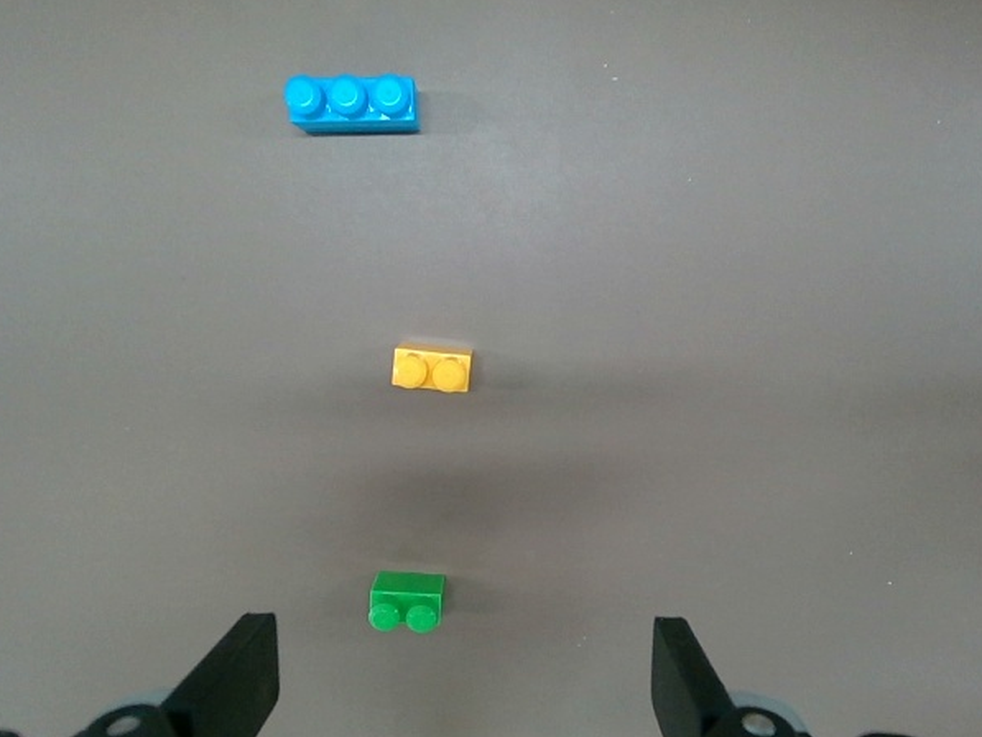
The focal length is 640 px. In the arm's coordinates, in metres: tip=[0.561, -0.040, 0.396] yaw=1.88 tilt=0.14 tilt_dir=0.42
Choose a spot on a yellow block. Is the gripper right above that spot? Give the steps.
Yellow block: at (435, 367)
Spot straight below the gripper: (488, 357)
Error right in the picture ≈ -0.043 m
Error up in the picture ≈ 0.000 m
Picture right, in the arm's axes = (cos(yaw), sin(yaw)) = (cos(1.88), sin(1.88)) = (-0.304, 0.953)
Picture up, in the arm's axes = (-sin(yaw), cos(yaw)) = (-0.953, -0.304)
Move = error right * picture right + error up * picture up = -0.043 * (-0.304, 0.953) + 0.000 * (-0.953, -0.304) = (0.013, -0.041) m
Goal = tip + move = (0.561, -0.040) + (0.013, -0.041) = (0.574, -0.081) m
Distance to move = sqrt(0.013^2 + (-0.041)^2) = 0.043 m
Lined up (within 0.02 m)? 0.043 >= 0.02, so no
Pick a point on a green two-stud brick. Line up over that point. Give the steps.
Green two-stud brick: at (410, 597)
Spot straight below the gripper: (488, 357)
Error right in the picture ≈ -0.074 m
Error up in the picture ≈ -0.206 m
Picture right, in the arm's axes = (cos(yaw), sin(yaw)) = (cos(1.88), sin(1.88)) = (-0.304, 0.953)
Picture up, in the arm's axes = (-sin(yaw), cos(yaw)) = (-0.953, -0.304)
Move = error right * picture right + error up * picture up = -0.074 * (-0.304, 0.953) + (-0.206) * (-0.953, -0.304) = (0.219, -0.008) m
Goal = tip + move = (0.561, -0.040) + (0.219, -0.008) = (0.780, -0.048) m
Distance to move = sqrt(0.219^2 + (-0.008)^2) = 0.219 m
Lined up already (within 0.02 m)? 0.219 >= 0.02, so no
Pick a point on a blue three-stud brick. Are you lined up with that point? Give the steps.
Blue three-stud brick: at (326, 104)
Spot straight below the gripper: (488, 357)
Error right in the picture ≈ -0.116 m
Error up in the picture ≈ 0.202 m
Picture right, in the arm's axes = (cos(yaw), sin(yaw)) = (cos(1.88), sin(1.88)) = (-0.304, 0.953)
Picture up, in the arm's axes = (-sin(yaw), cos(yaw)) = (-0.953, -0.304)
Move = error right * picture right + error up * picture up = -0.116 * (-0.304, 0.953) + 0.202 * (-0.953, -0.304) = (-0.157, -0.172) m
Goal = tip + move = (0.561, -0.040) + (-0.157, -0.172) = (0.404, -0.212) m
Distance to move = sqrt((-0.157)^2 + (-0.172)^2) = 0.233 m
Lined up (within 0.02 m)? 0.233 >= 0.02, so no
